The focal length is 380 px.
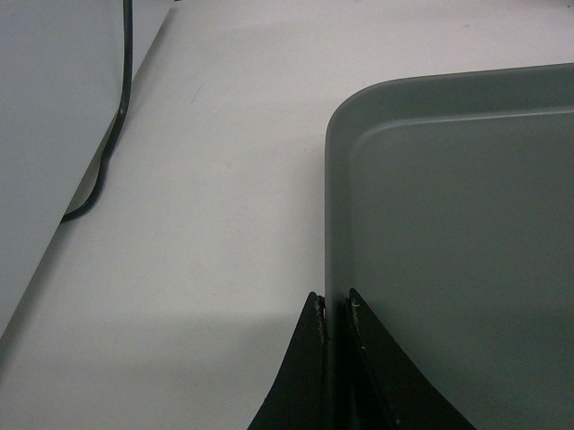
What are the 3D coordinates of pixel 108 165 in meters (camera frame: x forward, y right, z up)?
(0.217, -0.103, 0.029)

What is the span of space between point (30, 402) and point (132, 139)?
0.154 metres

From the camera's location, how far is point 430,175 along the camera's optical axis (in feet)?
0.447

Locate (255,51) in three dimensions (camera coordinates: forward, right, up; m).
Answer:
(0.291, -0.025, 0.128)

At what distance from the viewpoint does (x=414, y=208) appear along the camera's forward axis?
0.128 m

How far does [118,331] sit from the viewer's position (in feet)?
0.483

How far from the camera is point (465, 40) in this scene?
0.249 meters

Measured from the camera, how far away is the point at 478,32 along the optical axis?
25.2 cm

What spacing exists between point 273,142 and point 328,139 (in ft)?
0.225

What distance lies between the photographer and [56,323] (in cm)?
15.5

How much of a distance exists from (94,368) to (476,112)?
0.180 m

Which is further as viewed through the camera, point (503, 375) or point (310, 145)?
point (310, 145)

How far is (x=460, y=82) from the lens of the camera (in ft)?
0.477

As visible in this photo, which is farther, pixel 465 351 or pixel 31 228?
pixel 31 228

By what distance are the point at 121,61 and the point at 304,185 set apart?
0.156 metres

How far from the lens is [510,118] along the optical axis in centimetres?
14.9

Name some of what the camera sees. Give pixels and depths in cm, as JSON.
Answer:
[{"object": "tray", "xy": [456, 250], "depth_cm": 11.5}]

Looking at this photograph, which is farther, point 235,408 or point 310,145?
point 310,145
